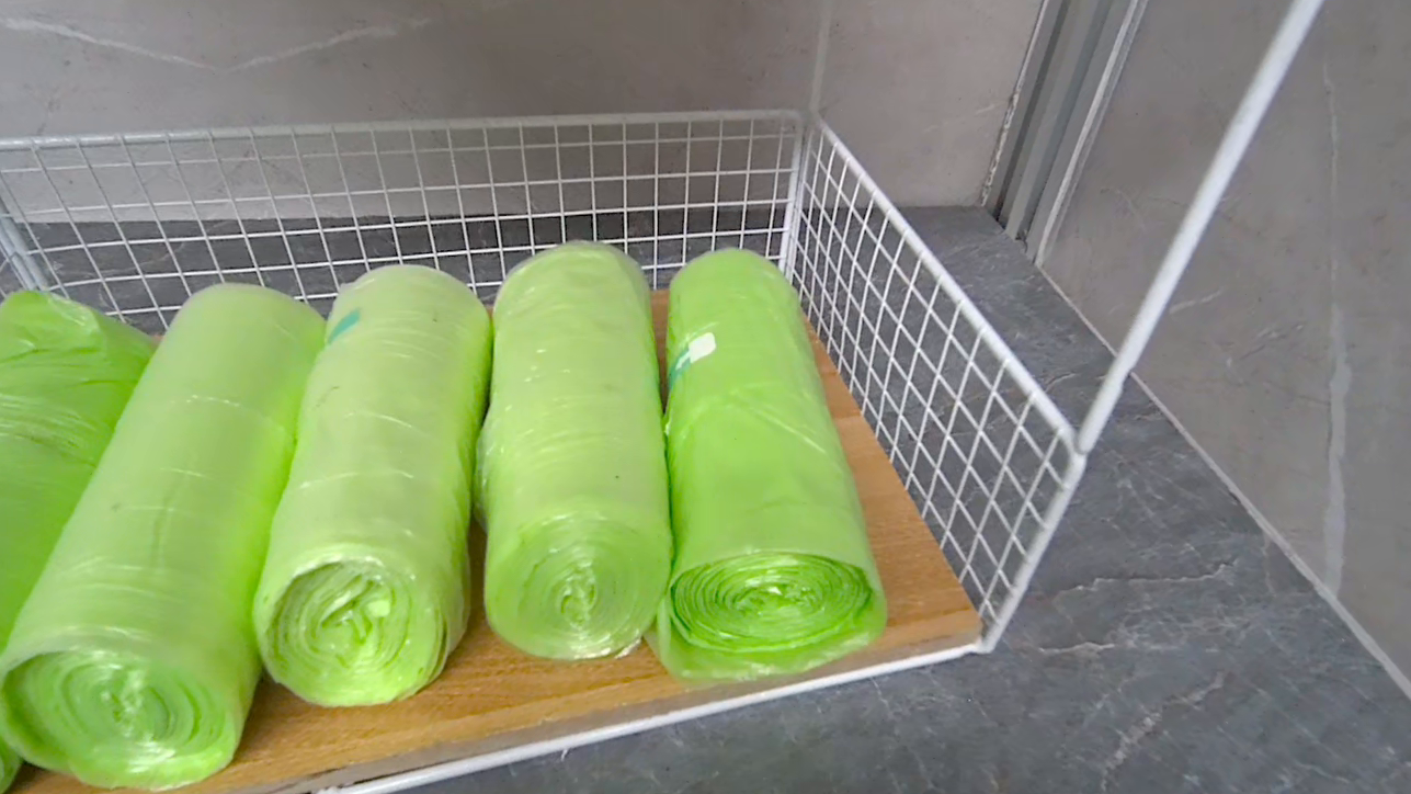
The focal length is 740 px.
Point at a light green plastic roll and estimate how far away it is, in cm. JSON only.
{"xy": [123, 687], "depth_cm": 15.4}
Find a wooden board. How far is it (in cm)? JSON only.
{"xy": [503, 700], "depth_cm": 19.6}
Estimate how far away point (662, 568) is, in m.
0.181
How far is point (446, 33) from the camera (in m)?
0.355
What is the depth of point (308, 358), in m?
0.226
